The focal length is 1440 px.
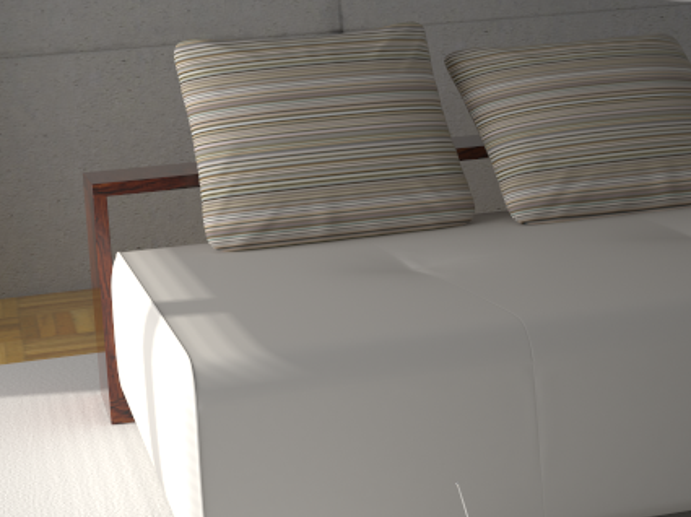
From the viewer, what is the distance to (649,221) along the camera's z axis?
4044 mm

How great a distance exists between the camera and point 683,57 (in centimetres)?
456

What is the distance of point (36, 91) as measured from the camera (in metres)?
6.46

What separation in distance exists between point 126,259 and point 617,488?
1.63 meters

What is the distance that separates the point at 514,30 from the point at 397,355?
14.4 feet

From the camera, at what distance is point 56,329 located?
5.79 meters

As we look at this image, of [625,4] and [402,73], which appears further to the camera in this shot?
[625,4]

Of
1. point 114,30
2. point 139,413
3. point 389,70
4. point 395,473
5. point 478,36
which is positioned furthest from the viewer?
point 478,36

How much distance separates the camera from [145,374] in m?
3.38

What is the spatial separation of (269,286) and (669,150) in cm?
140

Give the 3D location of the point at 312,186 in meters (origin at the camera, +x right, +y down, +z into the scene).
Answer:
(-0.09, -0.20, 4.04)

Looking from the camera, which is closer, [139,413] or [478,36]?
[139,413]

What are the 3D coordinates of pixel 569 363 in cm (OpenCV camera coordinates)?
(44, 20, 291)

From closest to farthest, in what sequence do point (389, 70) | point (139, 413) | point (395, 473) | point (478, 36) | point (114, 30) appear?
point (395, 473) → point (139, 413) → point (389, 70) → point (114, 30) → point (478, 36)

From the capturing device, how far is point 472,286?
3.28 meters

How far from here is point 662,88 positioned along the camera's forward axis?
4.35 meters

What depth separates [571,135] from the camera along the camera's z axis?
4192mm

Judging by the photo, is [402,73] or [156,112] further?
[156,112]

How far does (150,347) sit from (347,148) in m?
1.08

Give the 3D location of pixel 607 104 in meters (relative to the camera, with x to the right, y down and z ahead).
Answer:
(0.78, -0.46, 4.27)

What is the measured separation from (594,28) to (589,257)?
3772 mm

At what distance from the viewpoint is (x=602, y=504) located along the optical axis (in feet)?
9.73

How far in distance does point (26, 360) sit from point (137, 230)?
1.49 metres
